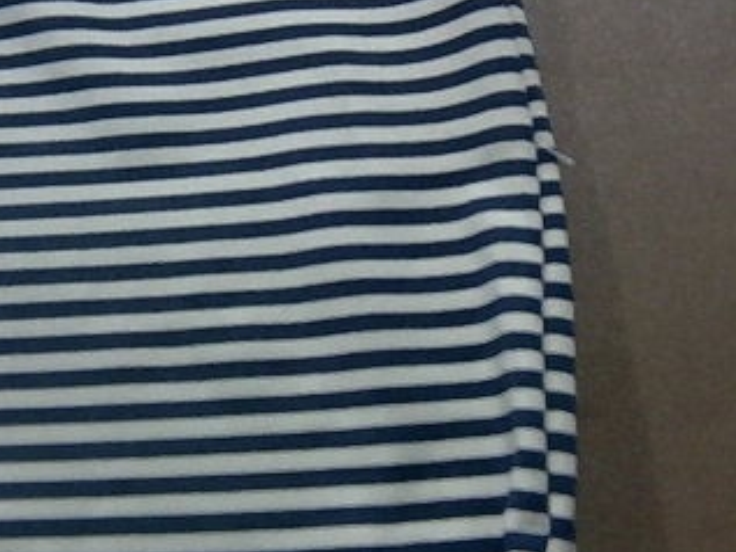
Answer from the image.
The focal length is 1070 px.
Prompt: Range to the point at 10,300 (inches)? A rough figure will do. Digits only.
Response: 8

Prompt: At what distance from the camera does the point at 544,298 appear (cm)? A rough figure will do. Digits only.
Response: 18

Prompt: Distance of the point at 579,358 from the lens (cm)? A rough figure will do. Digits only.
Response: 19

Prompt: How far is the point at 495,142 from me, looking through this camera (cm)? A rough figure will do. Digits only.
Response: 19

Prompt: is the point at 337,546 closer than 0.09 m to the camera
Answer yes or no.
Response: No

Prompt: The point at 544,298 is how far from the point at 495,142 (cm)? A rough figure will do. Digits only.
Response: 3

